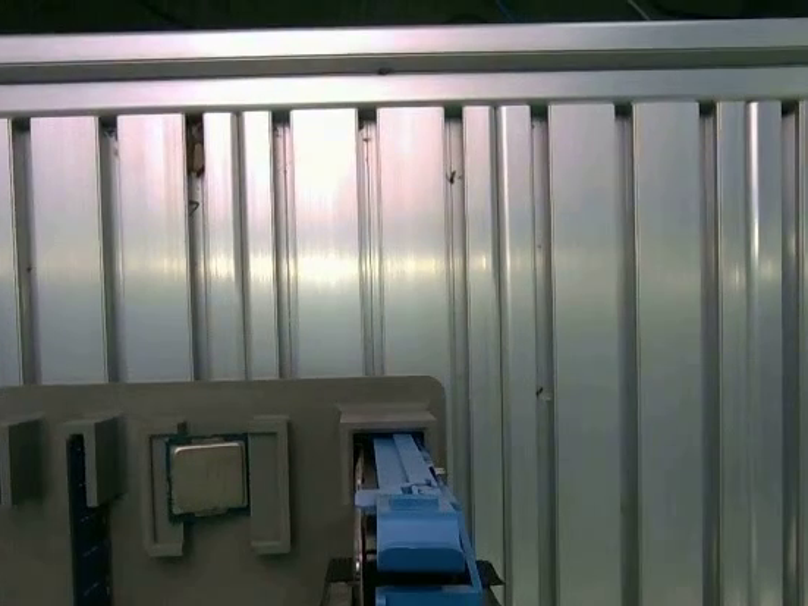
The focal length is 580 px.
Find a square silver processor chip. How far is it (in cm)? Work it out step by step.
Pixel: (206, 470)
Opposite edges: (170, 480), (245, 475)
Span in pixels = √((245 - 170)² + (480 - 475)²) = 75 px
Real span ≈ 3.2 cm
Distance from the camera = focal length · real span / span in pixels = 580 · 3.2 / 75 = 24.7 cm
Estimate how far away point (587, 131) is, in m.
0.269
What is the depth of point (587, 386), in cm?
27.3
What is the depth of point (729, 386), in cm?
27.4
